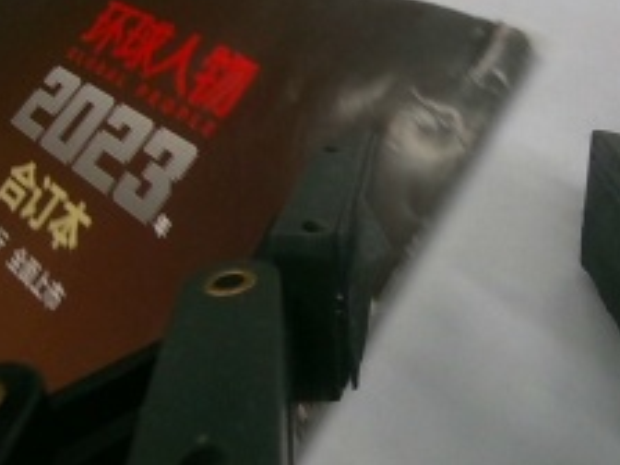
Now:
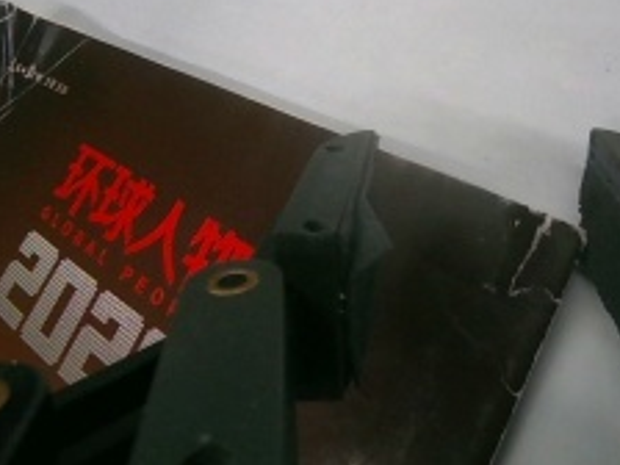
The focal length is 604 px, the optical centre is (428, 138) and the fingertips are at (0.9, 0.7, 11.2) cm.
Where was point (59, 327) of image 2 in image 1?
[76, 135]
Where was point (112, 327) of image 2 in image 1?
[124, 131]
